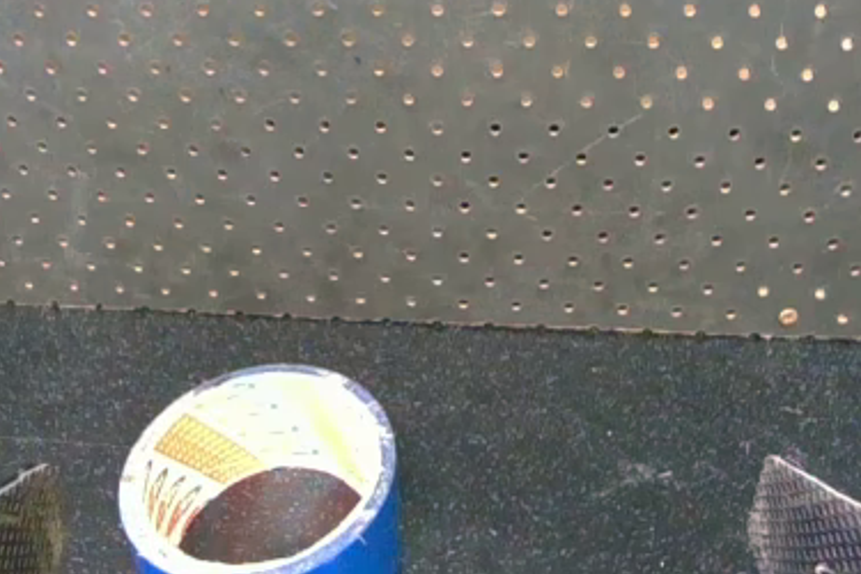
Q: Could you estimate how far the tape roll at 260,501 is from the camera?
A: approximately 0.287 m
Q: To center the gripper's aim on the tape roll at 260,501, which vertical direction in the camera picture?
A: down
Q: Estimate the left/right move needed to align the gripper with the tape roll at 260,501.
A: left by 0.059 m
